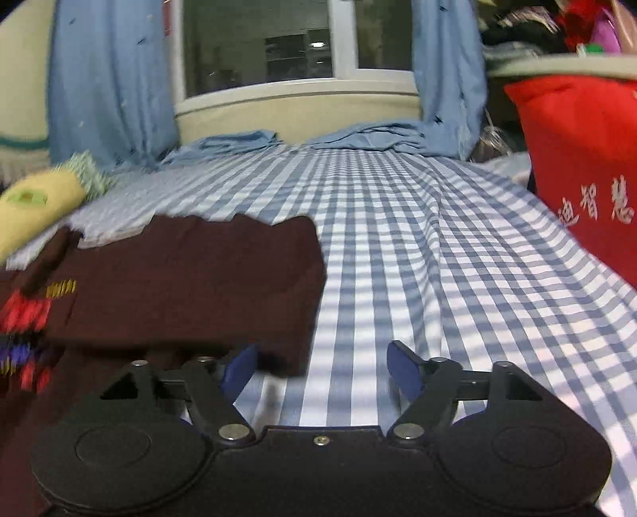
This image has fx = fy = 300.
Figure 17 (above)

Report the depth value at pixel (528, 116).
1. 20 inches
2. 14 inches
2

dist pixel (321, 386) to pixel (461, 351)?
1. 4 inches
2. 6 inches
1

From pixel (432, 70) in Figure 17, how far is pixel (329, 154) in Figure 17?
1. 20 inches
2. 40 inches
1

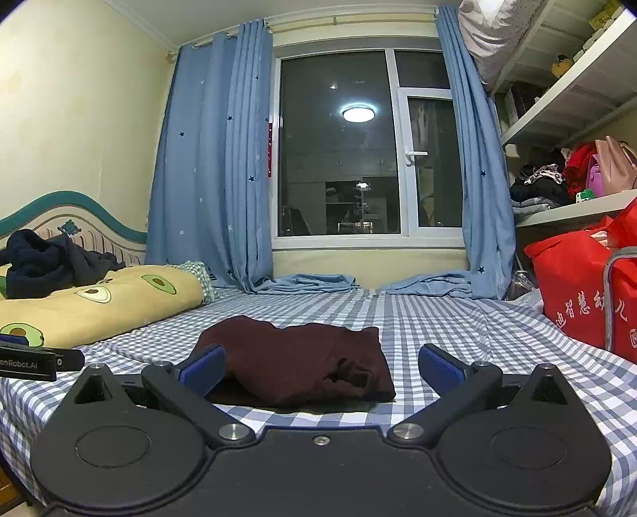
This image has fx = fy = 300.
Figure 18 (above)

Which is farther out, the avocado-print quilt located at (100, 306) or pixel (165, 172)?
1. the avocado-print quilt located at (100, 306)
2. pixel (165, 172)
2

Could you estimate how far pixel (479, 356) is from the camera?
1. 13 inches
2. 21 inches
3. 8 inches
2

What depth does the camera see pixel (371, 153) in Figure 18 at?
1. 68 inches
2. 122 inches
1

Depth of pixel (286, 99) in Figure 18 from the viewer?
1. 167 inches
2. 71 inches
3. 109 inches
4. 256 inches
2

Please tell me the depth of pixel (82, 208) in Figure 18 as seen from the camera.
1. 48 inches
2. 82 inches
1

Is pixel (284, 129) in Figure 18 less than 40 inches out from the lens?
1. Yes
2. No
2

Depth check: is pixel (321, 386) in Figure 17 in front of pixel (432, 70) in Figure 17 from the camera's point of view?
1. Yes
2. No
1

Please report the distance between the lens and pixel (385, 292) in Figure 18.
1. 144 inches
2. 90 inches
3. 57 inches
3

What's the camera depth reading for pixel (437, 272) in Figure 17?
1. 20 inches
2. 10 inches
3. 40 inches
2

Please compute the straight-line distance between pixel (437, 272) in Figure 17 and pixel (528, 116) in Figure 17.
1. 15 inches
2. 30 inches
1

